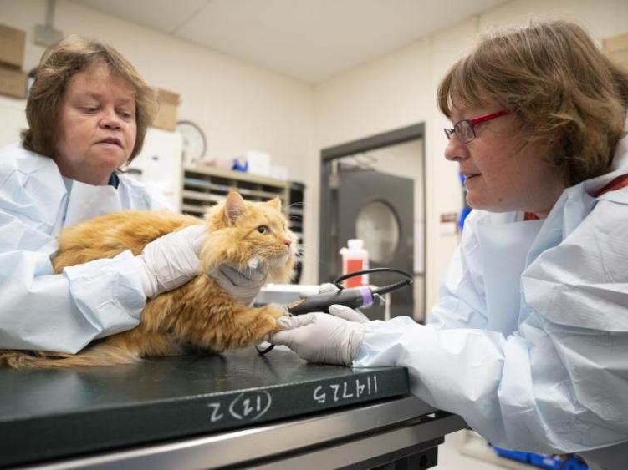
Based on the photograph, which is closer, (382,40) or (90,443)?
(90,443)

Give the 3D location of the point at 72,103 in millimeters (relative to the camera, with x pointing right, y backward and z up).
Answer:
(-668, -1099, 365)

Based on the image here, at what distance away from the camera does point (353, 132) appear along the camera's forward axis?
14.1 ft

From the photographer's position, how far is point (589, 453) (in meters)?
0.83

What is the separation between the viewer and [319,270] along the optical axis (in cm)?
442

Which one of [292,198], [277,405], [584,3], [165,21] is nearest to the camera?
[277,405]

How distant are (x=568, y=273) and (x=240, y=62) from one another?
13.5 feet

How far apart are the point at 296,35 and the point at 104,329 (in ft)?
11.6

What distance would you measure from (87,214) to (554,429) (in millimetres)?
1209

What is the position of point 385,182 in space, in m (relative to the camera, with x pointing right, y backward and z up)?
(0.71, -3.99, 0.52)

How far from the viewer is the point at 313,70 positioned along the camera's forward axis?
4.41 meters

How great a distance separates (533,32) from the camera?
936 millimetres

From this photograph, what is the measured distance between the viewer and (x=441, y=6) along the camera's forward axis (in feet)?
10.7

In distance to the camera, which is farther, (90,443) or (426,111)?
(426,111)

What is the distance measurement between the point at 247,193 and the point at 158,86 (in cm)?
126

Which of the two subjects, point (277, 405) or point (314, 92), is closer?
point (277, 405)

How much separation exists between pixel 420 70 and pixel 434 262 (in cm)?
177

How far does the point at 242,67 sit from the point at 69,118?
11.2ft

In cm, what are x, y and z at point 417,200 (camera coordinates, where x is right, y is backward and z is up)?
(113, -442, 37)

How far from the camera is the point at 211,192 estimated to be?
3.54 meters

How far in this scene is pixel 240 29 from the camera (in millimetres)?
3634

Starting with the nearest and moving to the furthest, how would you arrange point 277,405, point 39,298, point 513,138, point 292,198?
point 277,405
point 39,298
point 513,138
point 292,198

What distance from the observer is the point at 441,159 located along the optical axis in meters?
3.48
